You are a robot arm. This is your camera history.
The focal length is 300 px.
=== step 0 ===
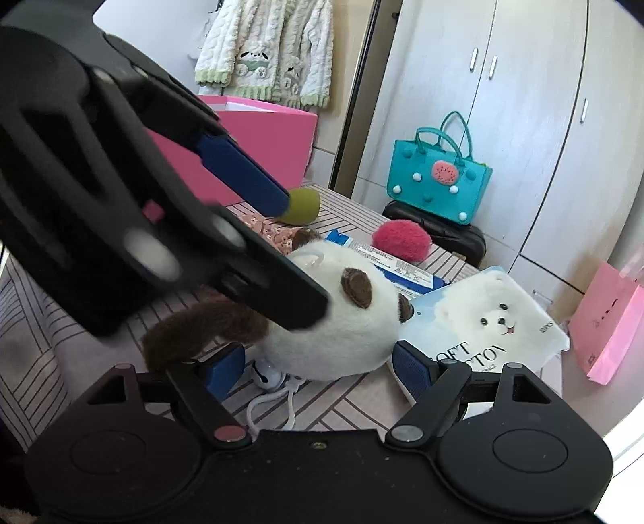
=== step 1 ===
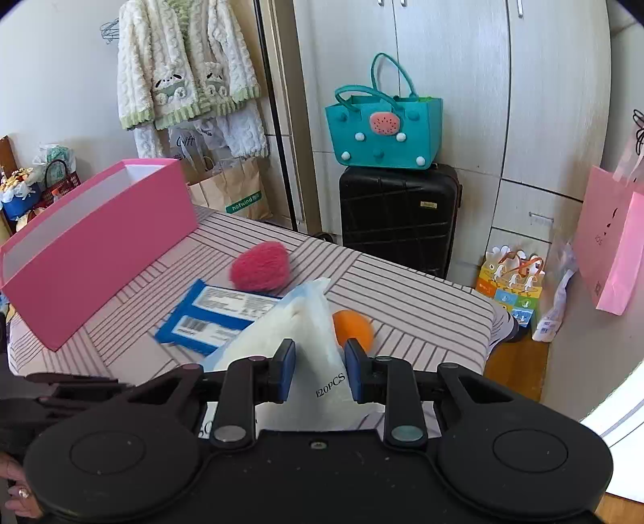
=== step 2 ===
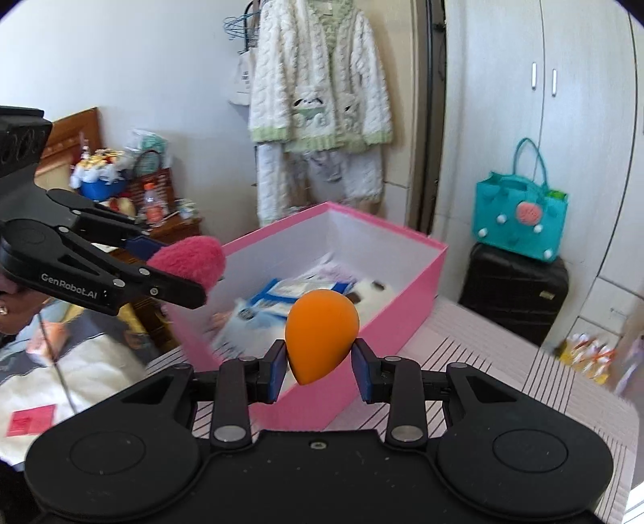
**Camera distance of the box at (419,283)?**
30.7 centimetres from the camera.

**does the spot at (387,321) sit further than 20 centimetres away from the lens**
yes

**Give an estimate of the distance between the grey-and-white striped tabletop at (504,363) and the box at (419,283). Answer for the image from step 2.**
My estimate is 17.4 centimetres.

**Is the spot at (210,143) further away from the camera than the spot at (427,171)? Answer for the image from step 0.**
no

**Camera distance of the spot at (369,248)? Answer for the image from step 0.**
About 28.9 centimetres.

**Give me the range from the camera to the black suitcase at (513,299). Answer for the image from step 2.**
The black suitcase at (513,299) sits about 80.4 centimetres away.

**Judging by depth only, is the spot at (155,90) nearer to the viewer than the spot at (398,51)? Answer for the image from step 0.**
yes

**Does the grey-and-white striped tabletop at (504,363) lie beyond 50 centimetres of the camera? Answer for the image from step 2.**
no

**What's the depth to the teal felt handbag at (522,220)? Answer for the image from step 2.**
72.0 centimetres, roughly.

